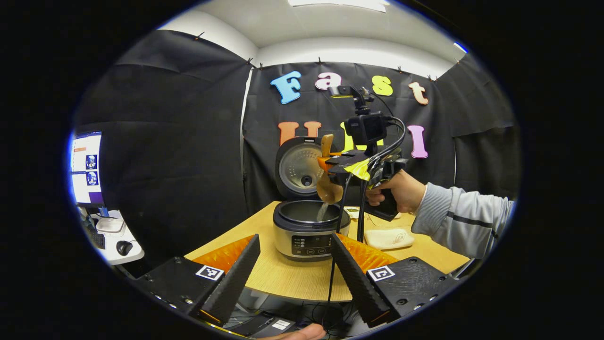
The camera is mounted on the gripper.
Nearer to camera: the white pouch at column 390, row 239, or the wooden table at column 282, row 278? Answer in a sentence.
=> Between the white pouch at column 390, row 239 and the wooden table at column 282, row 278, the one that comes first in depth is the wooden table.
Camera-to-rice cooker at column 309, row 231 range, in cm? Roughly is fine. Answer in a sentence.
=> The rice cooker at column 309, row 231 sits 33 centimetres from the camera.
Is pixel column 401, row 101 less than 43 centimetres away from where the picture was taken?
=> no
